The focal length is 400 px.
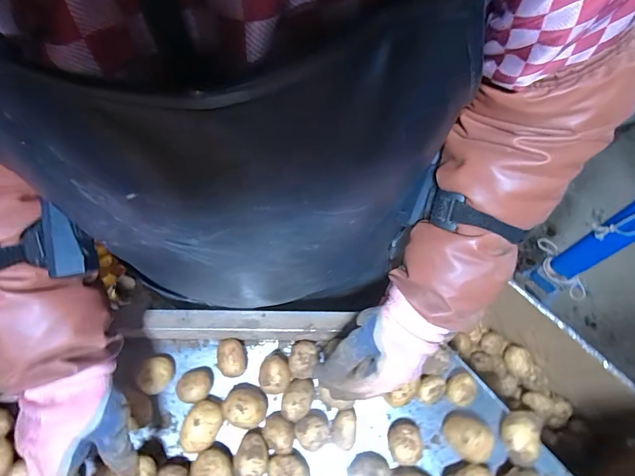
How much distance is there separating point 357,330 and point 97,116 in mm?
303

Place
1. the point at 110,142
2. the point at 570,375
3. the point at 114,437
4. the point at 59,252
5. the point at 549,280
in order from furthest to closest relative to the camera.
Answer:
the point at 549,280
the point at 570,375
the point at 114,437
the point at 59,252
the point at 110,142

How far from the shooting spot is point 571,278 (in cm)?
92.0

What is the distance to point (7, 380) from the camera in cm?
32.4

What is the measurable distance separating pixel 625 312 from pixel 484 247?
4.774ft

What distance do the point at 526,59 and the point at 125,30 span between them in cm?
21.7

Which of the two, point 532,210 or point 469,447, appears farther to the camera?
point 469,447

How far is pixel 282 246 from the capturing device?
10.64 inches

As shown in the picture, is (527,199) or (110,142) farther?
(527,199)

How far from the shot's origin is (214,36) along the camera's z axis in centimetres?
14.5

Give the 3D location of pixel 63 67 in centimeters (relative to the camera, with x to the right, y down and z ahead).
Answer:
(-9.1, -6.1, 14.2)

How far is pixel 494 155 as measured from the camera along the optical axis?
33.1 cm

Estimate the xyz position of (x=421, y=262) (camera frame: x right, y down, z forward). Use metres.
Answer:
(0.098, 0.023, 0.371)

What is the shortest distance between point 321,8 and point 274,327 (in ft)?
1.27

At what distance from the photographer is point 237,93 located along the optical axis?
0.468ft

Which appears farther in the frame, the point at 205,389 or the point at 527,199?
the point at 205,389

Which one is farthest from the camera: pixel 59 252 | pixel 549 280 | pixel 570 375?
pixel 549 280

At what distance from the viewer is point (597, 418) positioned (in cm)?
69.3

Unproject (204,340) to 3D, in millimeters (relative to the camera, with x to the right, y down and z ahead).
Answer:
(-150, 136, 523)

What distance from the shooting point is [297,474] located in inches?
17.07

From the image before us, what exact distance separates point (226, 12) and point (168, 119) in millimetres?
49

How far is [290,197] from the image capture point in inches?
8.55

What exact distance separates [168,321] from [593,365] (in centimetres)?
67.8
